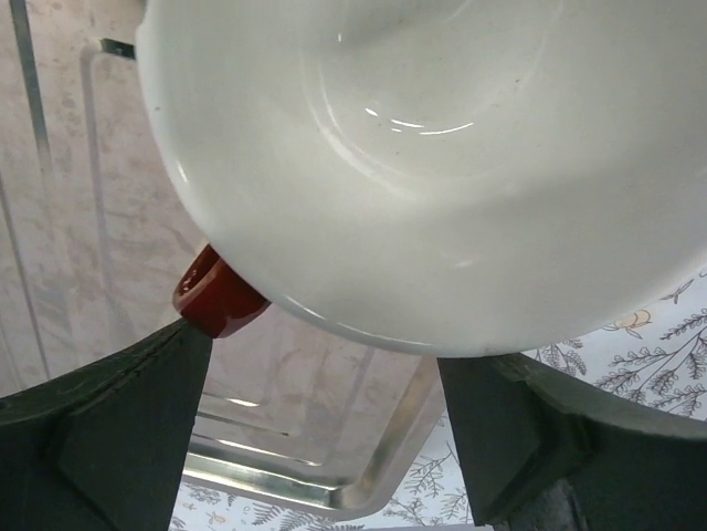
### What's the along-axis gap between the gripper tips and the metal tray at 56,237?
[A] 10.7 centimeters [B] 6.8 centimeters
[B] 6.8 centimeters

### Is the metal tray at 56,237 leftward or rightward of the gripper?
[A] right [B] left
[B] left

